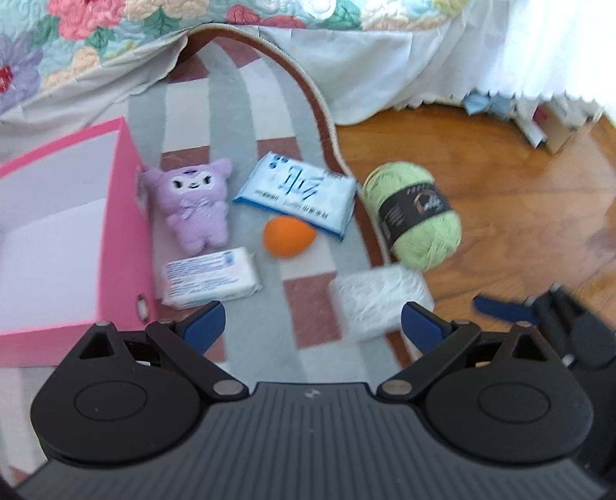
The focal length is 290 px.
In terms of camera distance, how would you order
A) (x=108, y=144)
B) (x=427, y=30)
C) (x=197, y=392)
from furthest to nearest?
(x=427, y=30) → (x=108, y=144) → (x=197, y=392)

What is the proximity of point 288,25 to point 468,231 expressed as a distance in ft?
1.182

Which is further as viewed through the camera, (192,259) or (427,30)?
(427,30)

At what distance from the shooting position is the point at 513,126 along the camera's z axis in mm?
549

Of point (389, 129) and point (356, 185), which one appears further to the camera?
point (389, 129)

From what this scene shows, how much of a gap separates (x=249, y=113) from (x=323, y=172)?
16.0cm

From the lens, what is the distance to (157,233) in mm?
279

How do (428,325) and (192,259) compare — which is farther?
(192,259)

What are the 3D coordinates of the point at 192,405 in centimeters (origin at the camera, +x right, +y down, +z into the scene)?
(-2.6, 3.7, 5.2)

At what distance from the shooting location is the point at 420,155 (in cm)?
41.5

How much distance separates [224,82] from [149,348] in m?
0.416

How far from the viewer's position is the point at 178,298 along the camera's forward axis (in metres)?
0.231

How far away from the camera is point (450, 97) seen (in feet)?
1.530

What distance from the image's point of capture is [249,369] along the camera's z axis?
228mm

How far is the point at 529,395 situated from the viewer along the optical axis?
0.046 m

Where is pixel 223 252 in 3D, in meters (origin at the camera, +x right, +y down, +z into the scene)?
(-0.081, 0.015, 0.259)

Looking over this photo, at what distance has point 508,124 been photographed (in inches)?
21.66

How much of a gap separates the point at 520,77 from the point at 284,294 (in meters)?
0.513

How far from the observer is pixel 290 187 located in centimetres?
31.2

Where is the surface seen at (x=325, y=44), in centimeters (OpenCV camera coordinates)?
(2.0, -25.2, 31.7)

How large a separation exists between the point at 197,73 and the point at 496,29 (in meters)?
0.530

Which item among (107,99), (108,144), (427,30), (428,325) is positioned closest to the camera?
(428,325)

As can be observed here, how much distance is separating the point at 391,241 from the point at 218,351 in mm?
200
